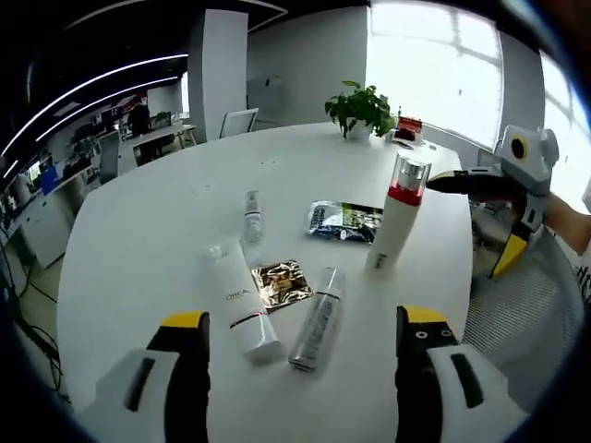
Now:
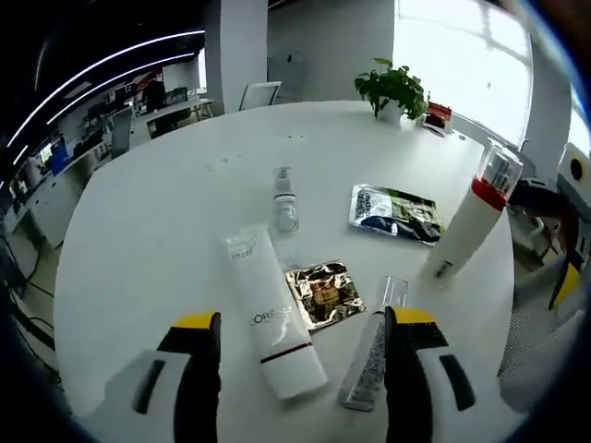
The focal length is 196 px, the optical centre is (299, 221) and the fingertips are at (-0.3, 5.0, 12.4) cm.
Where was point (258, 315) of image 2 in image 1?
[229, 295]
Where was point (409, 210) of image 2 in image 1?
[360, 219]
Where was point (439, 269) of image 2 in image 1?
[376, 261]
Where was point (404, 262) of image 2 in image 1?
[350, 258]
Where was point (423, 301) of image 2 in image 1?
[365, 287]
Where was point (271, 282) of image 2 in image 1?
[240, 278]
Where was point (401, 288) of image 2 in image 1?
[341, 276]
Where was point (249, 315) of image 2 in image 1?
[223, 297]
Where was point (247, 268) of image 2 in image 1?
[223, 267]
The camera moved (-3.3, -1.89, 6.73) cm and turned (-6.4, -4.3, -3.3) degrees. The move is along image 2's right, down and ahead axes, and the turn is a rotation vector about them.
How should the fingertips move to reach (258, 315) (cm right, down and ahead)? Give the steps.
Same point in image 1: (229, 295)
Lens distortion: small
Corrected for the turn = (229, 295) rotated by (6.4, 4.3, 3.3) degrees = (244, 266)
Disparity in y = 266 - 315 = -49 px
Pixels from centre = 266 - 221 = 45 px
Depth = (focal length · move down - pixels from centre · move ahead) / disparity = (196 · (-1.89) - 45 · 6.73) / (-49) = (-370.44 - 302.85) / (-49) = -673.29 / (-49) = 13.7 cm
Right of the camera ≈ -3.2 cm
Down from the camera ≈ 7.3 cm
Offset = (right, down, depth) - fingertips = (-3.2, 7.3, 13.7) - (-0.3, 5.0, 12.4) = (-2.9, 2.3, 1.3) cm
Between the fingers? no
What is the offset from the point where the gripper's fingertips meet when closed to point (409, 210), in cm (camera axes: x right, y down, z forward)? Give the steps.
Same point in image 1: (360, 219)
Lens distortion: too large to triangulate
Depth by eye ≈ 26.9 cm
Right of the camera ≈ 17.0 cm
Down from the camera ≈ -1.6 cm
Offset = (right, down, depth) - fingertips = (17.0, -1.6, 26.9) - (-0.3, 5.0, 12.4) = (17.3, -6.6, 14.5) cm
Between the fingers? no
